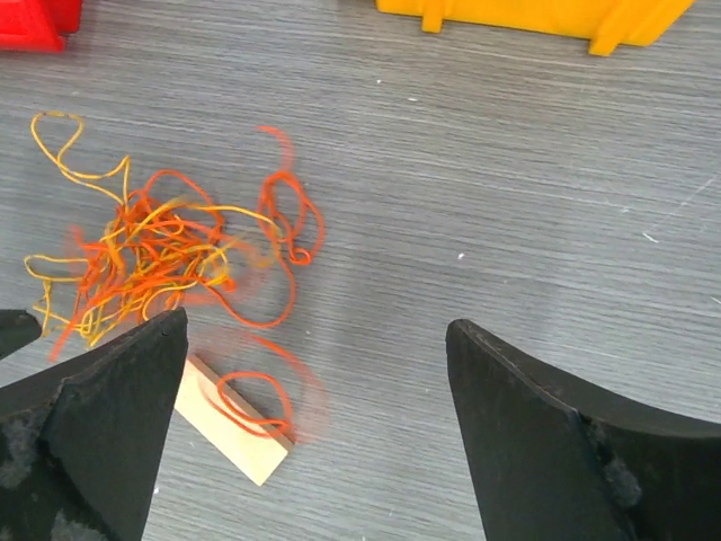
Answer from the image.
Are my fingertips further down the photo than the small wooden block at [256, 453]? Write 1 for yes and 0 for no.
0
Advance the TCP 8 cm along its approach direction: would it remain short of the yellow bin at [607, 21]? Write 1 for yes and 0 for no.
1
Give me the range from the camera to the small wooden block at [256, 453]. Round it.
approx. 25 cm
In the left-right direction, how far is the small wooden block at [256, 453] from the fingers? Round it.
left: 3 cm
